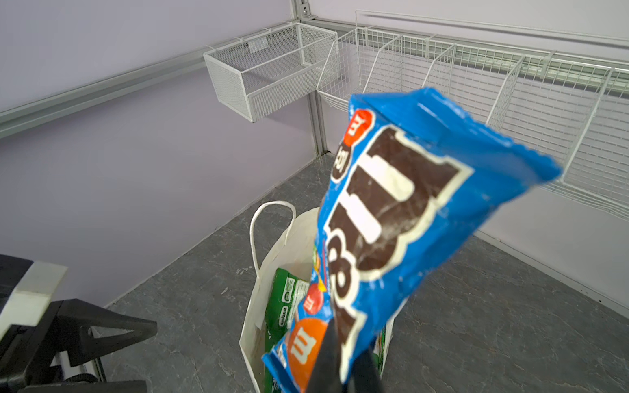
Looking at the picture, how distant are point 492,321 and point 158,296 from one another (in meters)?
0.703

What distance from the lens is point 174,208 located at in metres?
0.731

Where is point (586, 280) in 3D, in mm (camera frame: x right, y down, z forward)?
(554, 160, 509)

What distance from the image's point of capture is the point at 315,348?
0.092 metres

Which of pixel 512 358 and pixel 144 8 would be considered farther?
pixel 144 8

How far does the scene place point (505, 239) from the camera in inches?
23.77

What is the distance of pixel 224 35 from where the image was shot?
621 millimetres

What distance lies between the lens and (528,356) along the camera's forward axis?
0.453 metres

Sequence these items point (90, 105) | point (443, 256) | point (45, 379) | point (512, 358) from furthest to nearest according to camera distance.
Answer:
1. point (90, 105)
2. point (512, 358)
3. point (45, 379)
4. point (443, 256)

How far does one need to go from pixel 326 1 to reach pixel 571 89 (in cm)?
53.4

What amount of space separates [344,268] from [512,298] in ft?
2.020

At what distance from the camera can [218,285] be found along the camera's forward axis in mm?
659

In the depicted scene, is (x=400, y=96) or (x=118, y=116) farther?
(x=118, y=116)

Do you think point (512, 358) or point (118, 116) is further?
point (118, 116)

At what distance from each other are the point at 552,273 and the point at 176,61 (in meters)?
0.878

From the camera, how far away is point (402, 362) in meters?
0.485

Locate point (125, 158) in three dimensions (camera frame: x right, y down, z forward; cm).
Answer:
(-38.8, -7.7, 61.0)

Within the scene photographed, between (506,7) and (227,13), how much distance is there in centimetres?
54.9

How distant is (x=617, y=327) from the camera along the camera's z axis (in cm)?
45.1

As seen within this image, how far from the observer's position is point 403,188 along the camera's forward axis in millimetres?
63

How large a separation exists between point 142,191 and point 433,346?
2.229 ft

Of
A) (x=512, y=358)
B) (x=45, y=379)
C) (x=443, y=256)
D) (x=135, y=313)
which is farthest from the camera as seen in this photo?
(x=135, y=313)

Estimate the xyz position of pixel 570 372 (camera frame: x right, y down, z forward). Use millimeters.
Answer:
(424, 272, 427)
